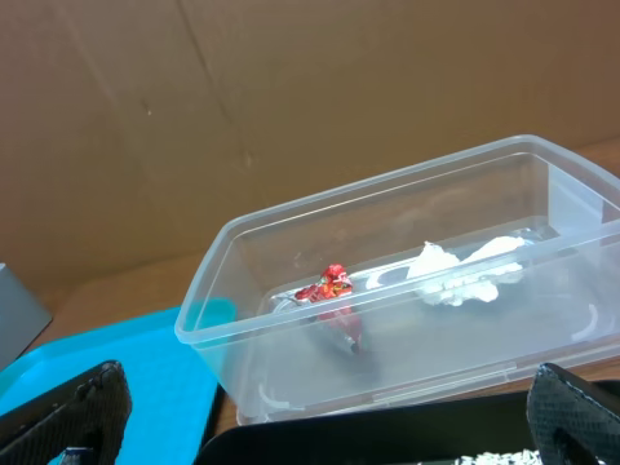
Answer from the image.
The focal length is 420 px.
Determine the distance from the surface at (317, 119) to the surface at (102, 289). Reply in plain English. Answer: Just about 17.0 inches.
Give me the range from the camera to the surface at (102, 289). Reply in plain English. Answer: The depth is 26.6 inches.
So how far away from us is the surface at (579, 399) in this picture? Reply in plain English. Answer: Approximately 2.9 inches.
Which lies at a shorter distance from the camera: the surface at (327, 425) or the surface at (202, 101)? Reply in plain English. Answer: That would be the surface at (327, 425).
